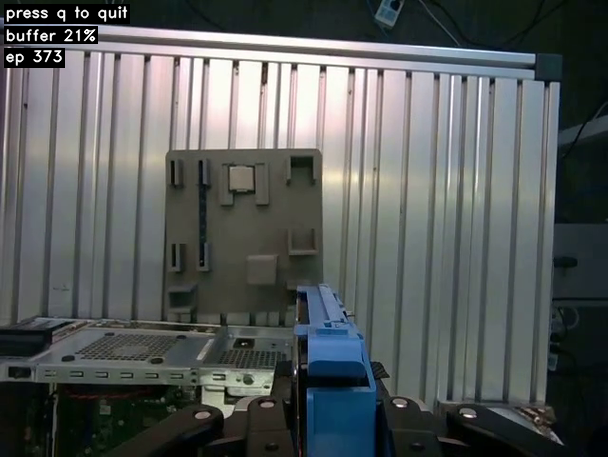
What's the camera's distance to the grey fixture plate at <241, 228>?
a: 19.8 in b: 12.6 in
a

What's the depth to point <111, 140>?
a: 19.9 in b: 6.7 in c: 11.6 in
a

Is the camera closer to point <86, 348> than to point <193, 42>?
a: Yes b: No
a

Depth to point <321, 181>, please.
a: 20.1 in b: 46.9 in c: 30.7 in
a

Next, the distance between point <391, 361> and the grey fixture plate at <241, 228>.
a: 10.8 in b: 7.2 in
a

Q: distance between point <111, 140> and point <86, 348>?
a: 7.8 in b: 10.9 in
b

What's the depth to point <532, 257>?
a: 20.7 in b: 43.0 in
a

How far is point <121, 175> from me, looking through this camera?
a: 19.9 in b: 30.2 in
a

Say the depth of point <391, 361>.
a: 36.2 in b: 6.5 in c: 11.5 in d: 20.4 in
d

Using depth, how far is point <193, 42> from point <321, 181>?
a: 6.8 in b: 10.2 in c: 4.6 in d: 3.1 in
b

